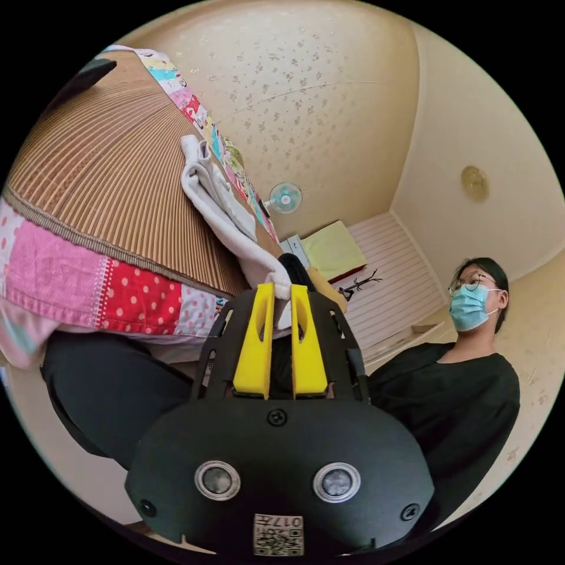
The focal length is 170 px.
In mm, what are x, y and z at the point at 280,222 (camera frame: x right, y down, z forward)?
(-99, -1460, 3537)

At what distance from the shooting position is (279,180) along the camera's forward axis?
2.564 meters

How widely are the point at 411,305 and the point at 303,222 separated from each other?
3.542 m

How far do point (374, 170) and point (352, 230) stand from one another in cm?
186.7

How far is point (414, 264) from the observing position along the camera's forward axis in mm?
3769

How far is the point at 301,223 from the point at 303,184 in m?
1.079

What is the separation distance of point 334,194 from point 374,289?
99.93 inches

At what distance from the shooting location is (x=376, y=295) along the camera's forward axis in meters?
3.939

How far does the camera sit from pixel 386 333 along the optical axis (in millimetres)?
3703

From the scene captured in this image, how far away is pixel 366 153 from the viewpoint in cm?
230.3

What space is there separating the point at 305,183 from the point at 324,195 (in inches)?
24.23

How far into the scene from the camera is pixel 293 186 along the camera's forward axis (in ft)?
7.711

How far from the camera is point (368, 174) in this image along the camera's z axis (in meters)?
2.811

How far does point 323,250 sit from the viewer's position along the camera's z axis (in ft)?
13.209

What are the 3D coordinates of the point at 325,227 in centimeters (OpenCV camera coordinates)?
(107.8, -161.2, 415.9)

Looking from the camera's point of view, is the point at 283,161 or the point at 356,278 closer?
the point at 283,161

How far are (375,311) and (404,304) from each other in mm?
853

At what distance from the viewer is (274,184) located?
8.554 ft

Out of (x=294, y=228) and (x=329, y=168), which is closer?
(x=329, y=168)

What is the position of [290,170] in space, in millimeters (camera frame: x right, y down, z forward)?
(95, -2028, 2446)

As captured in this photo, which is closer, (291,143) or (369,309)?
(291,143)
